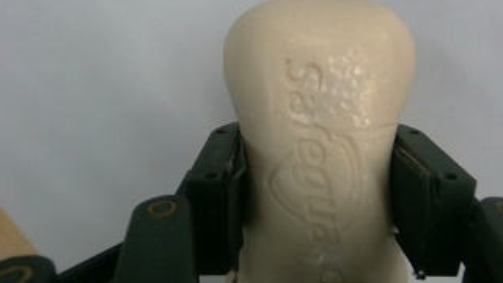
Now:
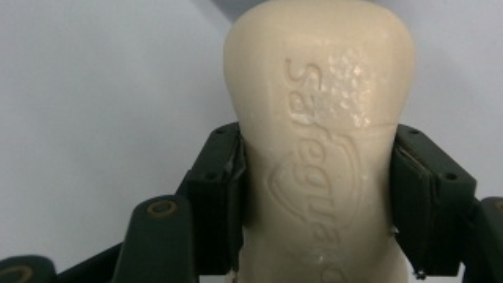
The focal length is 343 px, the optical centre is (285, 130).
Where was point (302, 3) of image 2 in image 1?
moved
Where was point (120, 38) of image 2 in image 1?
out of view
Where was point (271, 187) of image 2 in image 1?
moved
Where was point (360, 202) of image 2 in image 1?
moved
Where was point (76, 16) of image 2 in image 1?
out of view
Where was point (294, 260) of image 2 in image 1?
moved
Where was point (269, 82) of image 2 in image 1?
moved
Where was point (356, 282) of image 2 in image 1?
moved
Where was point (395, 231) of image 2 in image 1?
on the gripper
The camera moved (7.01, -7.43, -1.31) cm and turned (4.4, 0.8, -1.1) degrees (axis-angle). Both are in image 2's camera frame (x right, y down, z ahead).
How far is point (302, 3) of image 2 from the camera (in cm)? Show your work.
Same point in image 1: it moved, so can't triangulate
Depth ≈ 8.2 cm
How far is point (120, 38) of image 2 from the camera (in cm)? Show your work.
Same point in image 1: out of view, so can't triangulate
Depth ≈ 18.1 cm
